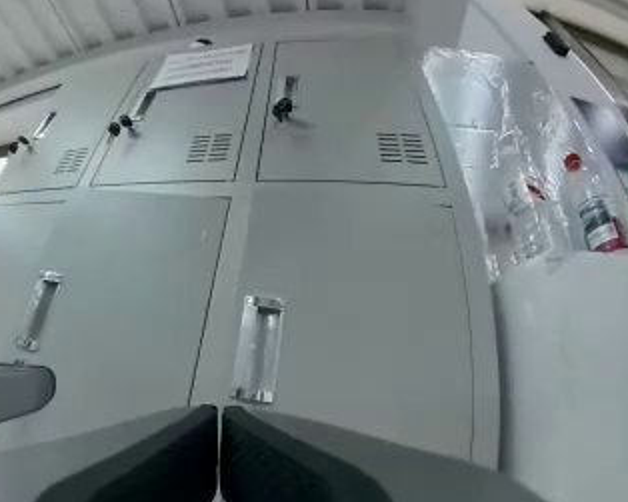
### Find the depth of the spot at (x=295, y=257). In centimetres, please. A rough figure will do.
34

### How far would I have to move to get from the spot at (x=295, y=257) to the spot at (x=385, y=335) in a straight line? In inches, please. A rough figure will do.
5

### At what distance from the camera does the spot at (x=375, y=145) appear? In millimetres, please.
443

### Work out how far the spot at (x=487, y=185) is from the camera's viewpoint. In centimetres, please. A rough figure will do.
46

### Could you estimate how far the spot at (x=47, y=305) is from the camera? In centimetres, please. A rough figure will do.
30

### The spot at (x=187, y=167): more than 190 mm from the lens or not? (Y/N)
Y

